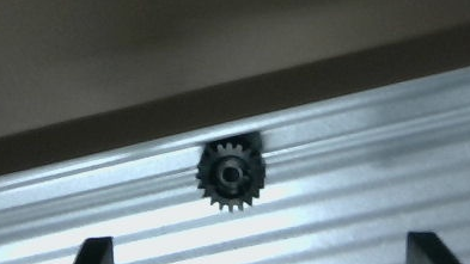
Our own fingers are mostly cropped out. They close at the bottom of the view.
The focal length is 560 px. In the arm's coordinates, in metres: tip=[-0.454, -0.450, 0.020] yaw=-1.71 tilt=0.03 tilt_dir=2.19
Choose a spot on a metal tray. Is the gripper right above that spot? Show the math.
Metal tray: pixel (392, 245)
Going straight down, the gripper lands at: (253, 217)
Error right in the image: about 0.046 m
Error up in the image: about -0.010 m
Image right, in the arm's axes = (cos(yaw), sin(yaw)) = (cos(-1.71), sin(-1.71)) = (-0.139, -0.990)
Image up, in the arm's axes = (-sin(yaw), cos(yaw)) = (0.990, -0.139)
Move = error right * image right + error up * image up = 0.046 * (-0.139, -0.990) + (-0.010) * (0.990, -0.139) = (-0.016, -0.044) m
New position = tip + move = (-0.454, -0.450) + (-0.016, -0.044) = (-0.470, -0.494) m
Distance to move = sqrt((-0.016)^2 + (-0.044)^2) = 0.047 m
Lined up (within 0.02 m)? 0.047 >= 0.02, so no
